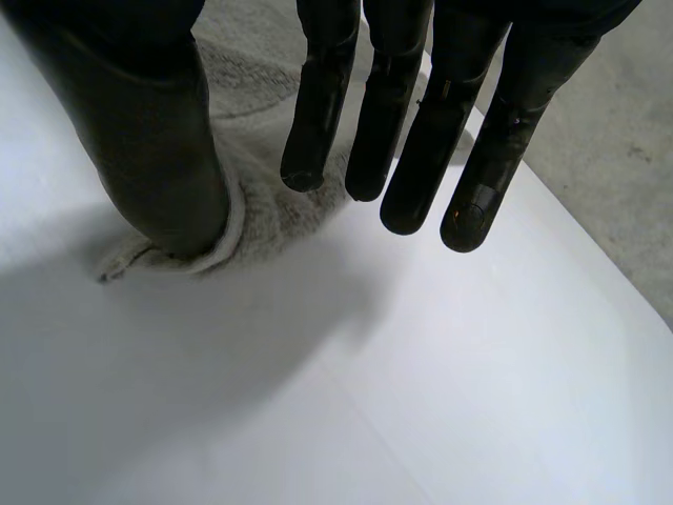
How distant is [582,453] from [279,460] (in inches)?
7.77

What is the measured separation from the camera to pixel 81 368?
4.38 inches

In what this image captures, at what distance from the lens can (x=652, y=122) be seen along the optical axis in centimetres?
50.5

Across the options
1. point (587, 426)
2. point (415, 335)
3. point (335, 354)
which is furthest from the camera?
point (587, 426)

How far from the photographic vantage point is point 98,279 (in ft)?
0.414

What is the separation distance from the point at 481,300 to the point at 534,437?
0.265ft

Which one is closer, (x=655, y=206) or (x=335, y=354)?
(x=335, y=354)

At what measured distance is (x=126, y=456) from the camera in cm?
10.8

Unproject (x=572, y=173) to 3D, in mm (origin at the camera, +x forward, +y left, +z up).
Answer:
(567, -331, 105)

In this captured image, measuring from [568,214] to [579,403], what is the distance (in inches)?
15.01

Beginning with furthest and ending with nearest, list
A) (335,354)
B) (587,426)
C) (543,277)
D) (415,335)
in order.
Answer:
(543,277) → (587,426) → (415,335) → (335,354)

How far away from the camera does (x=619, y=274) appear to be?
555mm

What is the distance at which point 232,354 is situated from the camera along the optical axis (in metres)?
0.138

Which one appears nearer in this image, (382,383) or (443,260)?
(382,383)

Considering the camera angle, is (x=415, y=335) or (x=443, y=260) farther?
(x=443, y=260)

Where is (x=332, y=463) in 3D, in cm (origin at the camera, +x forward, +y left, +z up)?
(13.8, 0.0, -7.2)

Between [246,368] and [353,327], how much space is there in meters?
0.055

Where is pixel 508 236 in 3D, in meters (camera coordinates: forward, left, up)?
(0.354, -0.150, 0.011)

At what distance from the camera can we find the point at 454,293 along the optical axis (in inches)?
9.59

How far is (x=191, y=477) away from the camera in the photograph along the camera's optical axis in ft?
0.371

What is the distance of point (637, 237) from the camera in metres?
0.552

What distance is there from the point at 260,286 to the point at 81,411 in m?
0.070

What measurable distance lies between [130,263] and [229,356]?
0.144ft
